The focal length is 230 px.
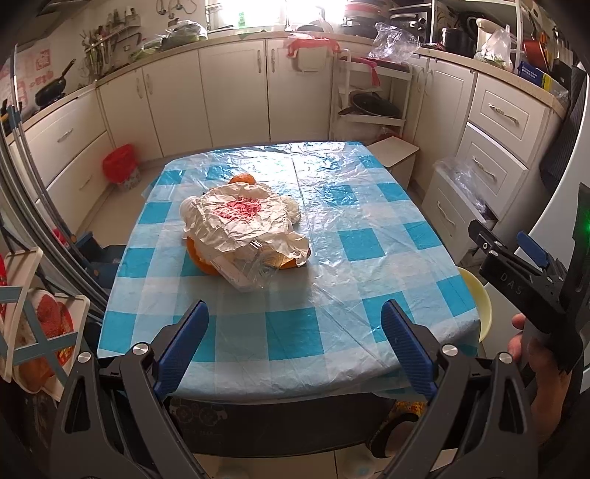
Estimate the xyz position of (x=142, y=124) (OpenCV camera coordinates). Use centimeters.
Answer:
(-95.4, -73.1, 107.1)

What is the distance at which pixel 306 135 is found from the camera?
1.31 m

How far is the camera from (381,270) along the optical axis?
0.909ft

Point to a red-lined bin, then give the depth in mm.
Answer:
(120, 165), 1032 mm

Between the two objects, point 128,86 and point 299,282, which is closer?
point 299,282

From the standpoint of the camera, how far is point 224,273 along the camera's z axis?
23.4 cm

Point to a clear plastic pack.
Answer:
[254,274]

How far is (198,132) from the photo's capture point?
1208 millimetres

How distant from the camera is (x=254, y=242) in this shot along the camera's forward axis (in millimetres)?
221

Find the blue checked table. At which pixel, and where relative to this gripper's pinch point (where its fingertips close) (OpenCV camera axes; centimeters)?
[368, 258], offset (10.1, -1.0, 16.1)

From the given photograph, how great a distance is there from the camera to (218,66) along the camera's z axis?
0.92m

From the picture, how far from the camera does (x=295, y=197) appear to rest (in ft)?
1.26

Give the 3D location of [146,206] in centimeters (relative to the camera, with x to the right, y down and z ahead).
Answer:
(-27.9, -6.3, 36.4)

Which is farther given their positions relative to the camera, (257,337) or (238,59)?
(238,59)

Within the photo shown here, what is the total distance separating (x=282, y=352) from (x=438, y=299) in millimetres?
201

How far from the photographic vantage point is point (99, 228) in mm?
947

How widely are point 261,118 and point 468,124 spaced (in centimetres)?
109.0

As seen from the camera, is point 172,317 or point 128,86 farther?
point 128,86

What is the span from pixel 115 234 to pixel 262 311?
3.686 ft

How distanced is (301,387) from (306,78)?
4.392 feet
